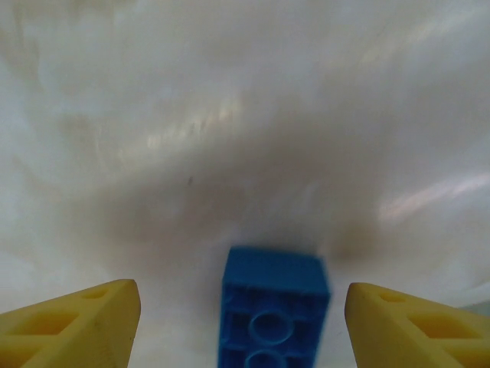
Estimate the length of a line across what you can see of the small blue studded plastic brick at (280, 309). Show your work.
Real size ~ 3.2 cm
Edges: (220, 306), (326, 313)
Size in pixels = sqrt((326 - 220)**2 + (313 - 306)**2) = 106 px
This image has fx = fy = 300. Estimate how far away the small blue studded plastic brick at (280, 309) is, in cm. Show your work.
Distance = focal length * real size / size in pixels = 300 * 3.2 / 106 = 9.1 cm
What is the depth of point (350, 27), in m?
0.083
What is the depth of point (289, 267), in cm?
10.0
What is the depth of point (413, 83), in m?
0.087
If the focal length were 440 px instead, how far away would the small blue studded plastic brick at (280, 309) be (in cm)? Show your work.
Distance = focal length * real size / size in pixels = 440 * 3.2 / 106 = 13.3 cm
